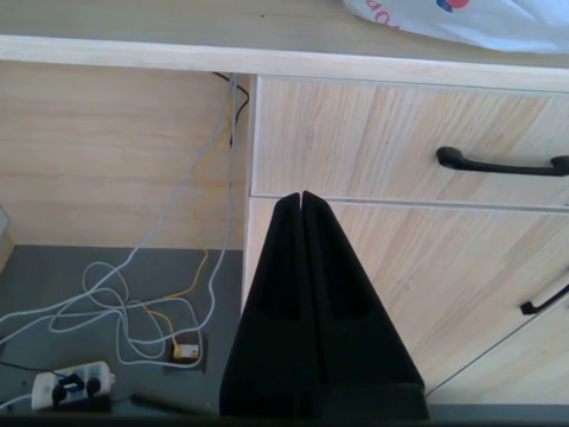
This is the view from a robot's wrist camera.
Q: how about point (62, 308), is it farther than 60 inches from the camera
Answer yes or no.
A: no
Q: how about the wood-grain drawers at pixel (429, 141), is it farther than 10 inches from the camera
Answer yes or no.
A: yes
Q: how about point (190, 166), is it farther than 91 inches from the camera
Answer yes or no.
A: no
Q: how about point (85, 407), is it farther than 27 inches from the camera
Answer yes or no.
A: yes
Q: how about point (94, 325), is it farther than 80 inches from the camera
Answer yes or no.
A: no
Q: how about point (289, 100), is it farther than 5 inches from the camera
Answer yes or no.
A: yes
